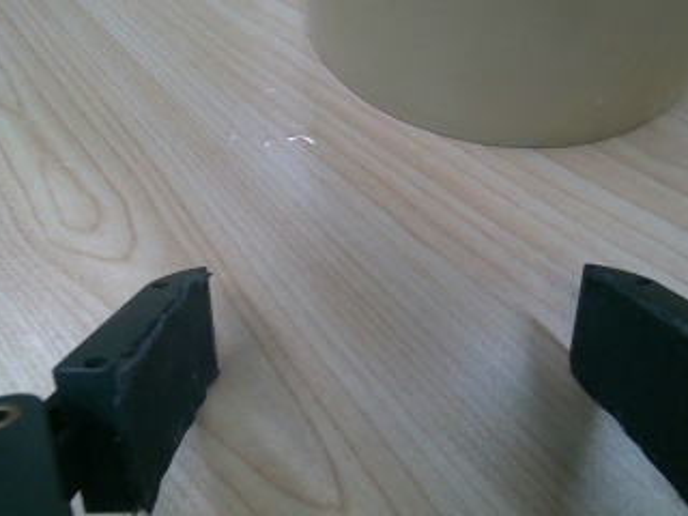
### distance camera the spot at column 259, row 407
No need to be exact.
0.10 metres

### Work out how far the spot at column 478, row 82 is from the camera's viewpoint. No need to be exact.
0.12 metres

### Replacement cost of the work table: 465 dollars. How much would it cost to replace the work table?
465 dollars

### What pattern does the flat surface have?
It has a pale wood-grain pattern with wavy lines.

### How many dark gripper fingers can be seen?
There are two dark gripper fingers.

### Is the spot at column 162, row 115 or is the spot at column 250, row 394 the farther one from the camera?
the spot at column 162, row 115

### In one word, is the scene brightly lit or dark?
Bright

### Report the depth value at the tub near column 529, row 65. No need to be exact.
0.11 metres

